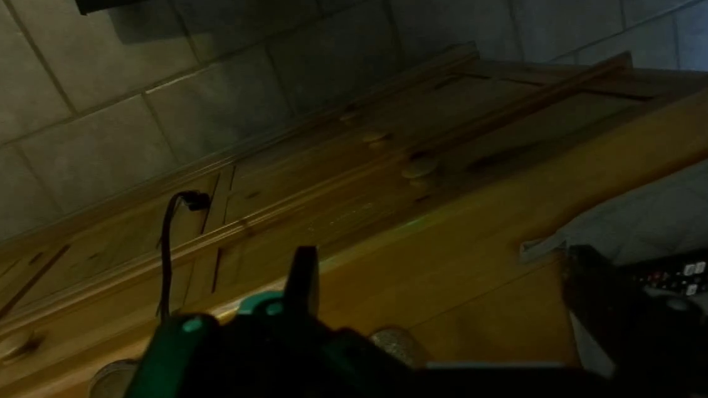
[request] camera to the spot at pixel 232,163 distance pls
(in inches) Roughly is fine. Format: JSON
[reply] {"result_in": 36}
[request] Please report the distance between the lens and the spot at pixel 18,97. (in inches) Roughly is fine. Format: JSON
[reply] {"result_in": 41}
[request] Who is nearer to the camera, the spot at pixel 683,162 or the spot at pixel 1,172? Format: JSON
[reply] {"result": "spot at pixel 683,162"}
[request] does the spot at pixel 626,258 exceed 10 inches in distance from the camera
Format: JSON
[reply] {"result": true}
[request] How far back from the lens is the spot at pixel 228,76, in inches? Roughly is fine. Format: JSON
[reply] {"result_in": 44}
